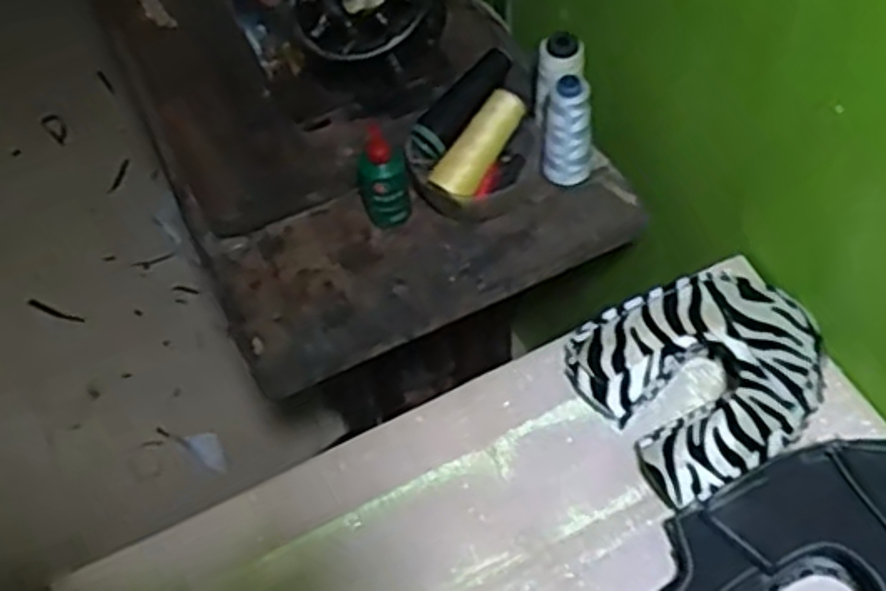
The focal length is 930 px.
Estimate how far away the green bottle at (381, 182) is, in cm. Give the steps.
Edges: (375, 124), (388, 228)
Physical size ≈ 9.5 cm
Size in the image = √((388 - 375)² + (228 - 124)²) = 105 px
Distance = focal length × physical size / size in the image = 930 × 9.5 / 105 = 84.1 cm
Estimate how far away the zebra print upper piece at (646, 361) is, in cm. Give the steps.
Edges: (617, 427), (807, 311)
Physical size ≈ 17.2 cm
Size in the image = √((807 - 617)² + (427 - 311)²) = 223 px
Distance = focal length × physical size / size in the image = 930 × 17.2 / 223 = 71.7 cm
